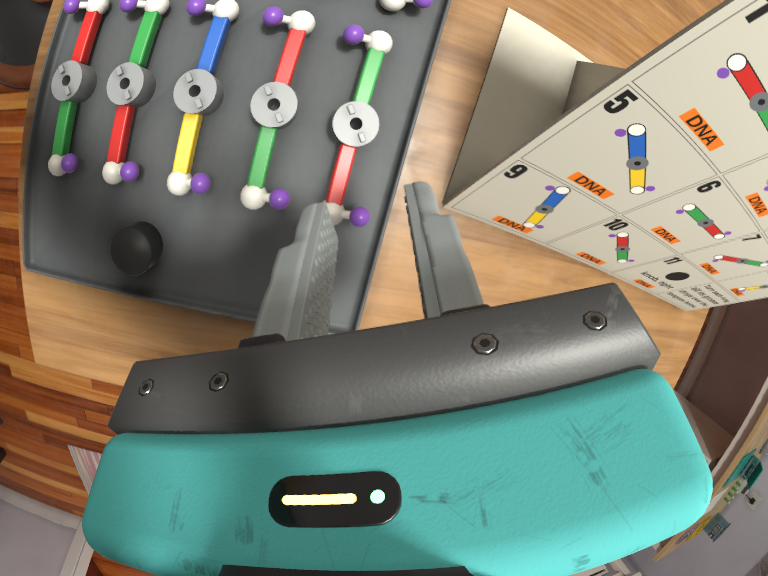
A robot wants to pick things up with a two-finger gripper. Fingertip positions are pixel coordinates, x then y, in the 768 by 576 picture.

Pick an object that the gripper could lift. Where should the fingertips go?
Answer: [[123, 212], [157, 278]]

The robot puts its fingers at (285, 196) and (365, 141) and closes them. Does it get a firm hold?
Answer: No

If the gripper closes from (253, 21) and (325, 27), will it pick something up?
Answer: No

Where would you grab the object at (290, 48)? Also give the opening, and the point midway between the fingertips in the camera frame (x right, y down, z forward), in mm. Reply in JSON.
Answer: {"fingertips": [[239, 106], [312, 111]], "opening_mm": 53, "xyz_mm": [-77, -128, 235]}

